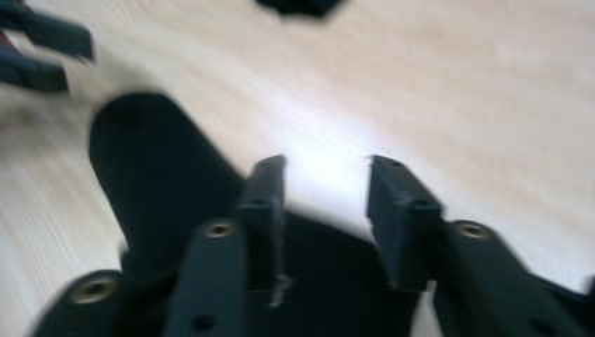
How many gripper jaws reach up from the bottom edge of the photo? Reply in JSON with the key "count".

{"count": 2}

Give me the range from the camera to pixel (303,159).

0.199 meters.

Give me the depth of the spot @ (153,176).

0.206 meters.

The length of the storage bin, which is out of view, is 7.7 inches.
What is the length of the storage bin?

The storage bin is 7.7 inches long.

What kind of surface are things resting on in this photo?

They are resting on a light surface with a wood-like grain.

the depth at pixel (343,254)?

0.158 meters.

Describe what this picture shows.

A blurry view past a dark gripper shows a long, black, soft-looking item with a rounded end, with other dark shapes at the edges of the frame.

